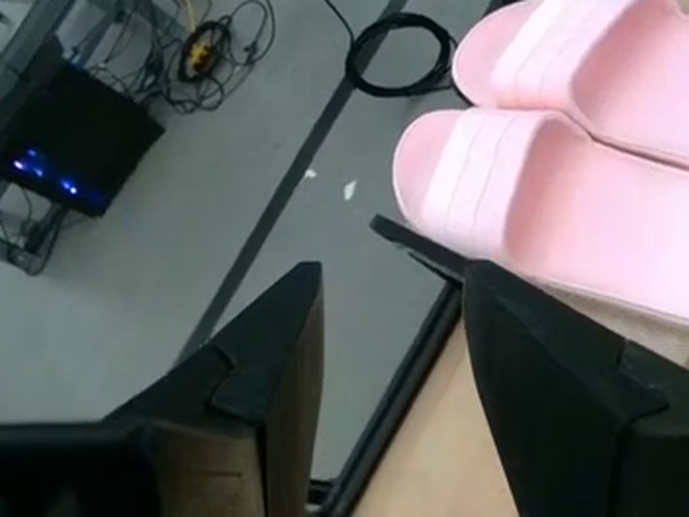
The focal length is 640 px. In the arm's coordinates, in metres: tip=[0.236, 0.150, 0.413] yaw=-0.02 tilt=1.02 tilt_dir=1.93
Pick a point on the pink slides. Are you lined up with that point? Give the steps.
Pink slides: at (639, 147)
Where the gripper would land if lowered straight down: (637, 461)
Gap right in the picture ≈ 0.040 m
Gap up in the picture ≈ 0.158 m
Picture right, in the arm's axes = (cos(yaw), sin(yaw)) = (cos(-0.02), sin(-0.02)) = (1.000, -0.020)
Picture up, in the arm's axes = (-sin(yaw), cos(yaw)) = (0.020, 1.000)
Move = gap right × picture right + gap up × picture up = 0.040 × (1.000, -0.020) + 0.158 × (0.020, 1.000) = (0.043, 0.157) m
New position = tip + move = (0.236, 0.150) + (0.043, 0.157) = (0.279, 0.307) m
Length of the move = √(0.043² + 0.157²) = 0.163 m
Lined up (within 0.02 m)? 0.163 ≥ 0.02, so no
